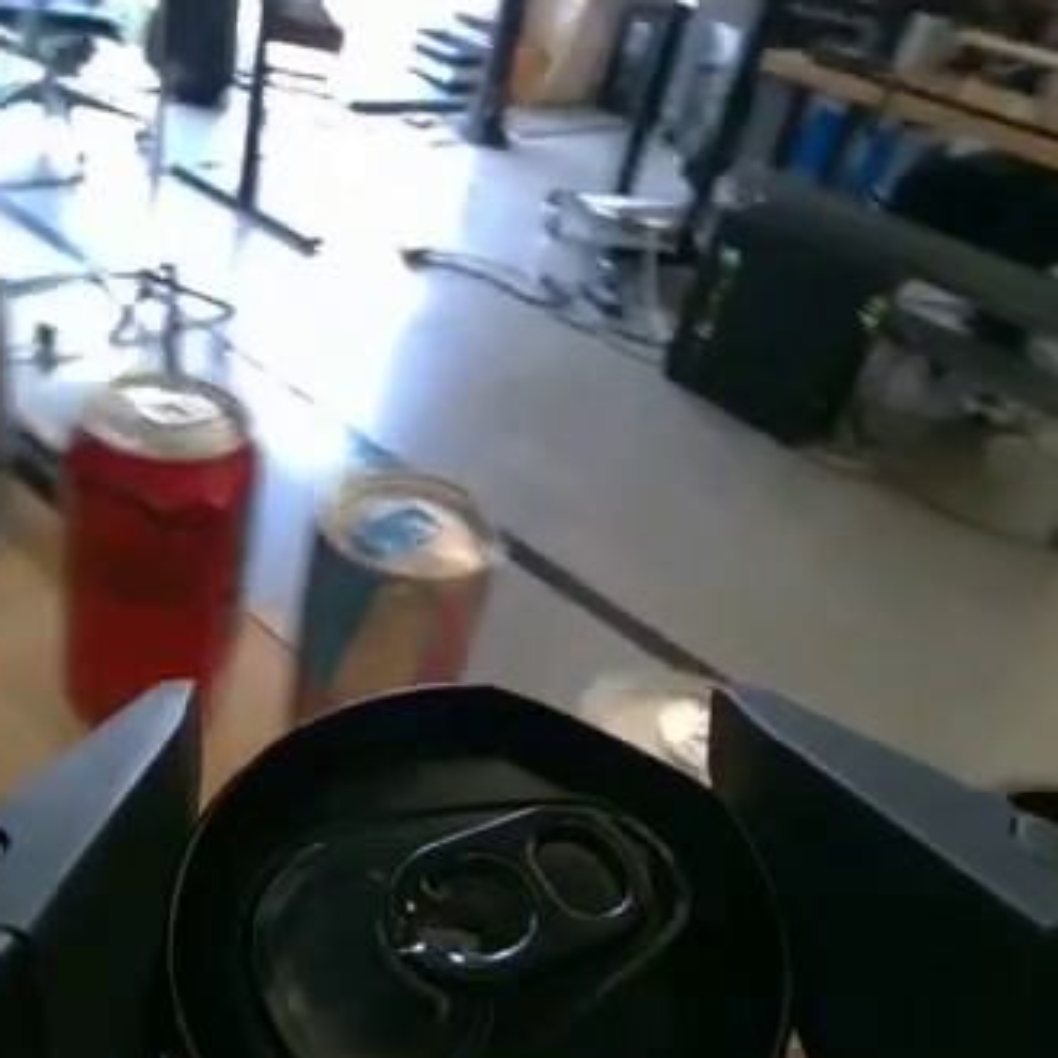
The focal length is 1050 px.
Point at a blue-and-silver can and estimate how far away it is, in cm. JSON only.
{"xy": [399, 597], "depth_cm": 27.3}
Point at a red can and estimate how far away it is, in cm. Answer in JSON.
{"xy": [155, 549], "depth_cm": 32.4}
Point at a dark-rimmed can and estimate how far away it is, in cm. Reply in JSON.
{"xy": [460, 931], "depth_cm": 9.1}
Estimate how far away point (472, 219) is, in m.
3.796
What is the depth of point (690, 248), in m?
3.457
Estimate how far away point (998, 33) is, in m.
2.678
